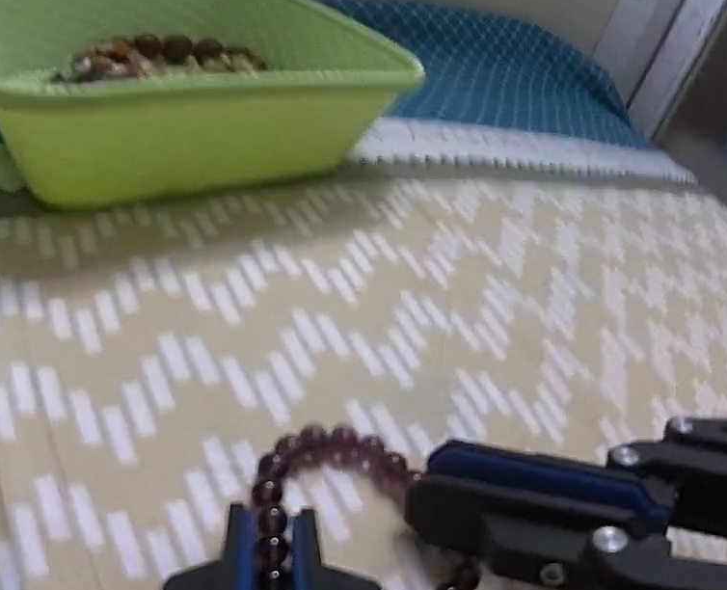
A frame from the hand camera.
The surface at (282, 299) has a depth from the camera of 18 centimeters.
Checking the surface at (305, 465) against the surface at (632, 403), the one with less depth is the surface at (305, 465).
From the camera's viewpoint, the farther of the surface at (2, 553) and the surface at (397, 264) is the surface at (397, 264).
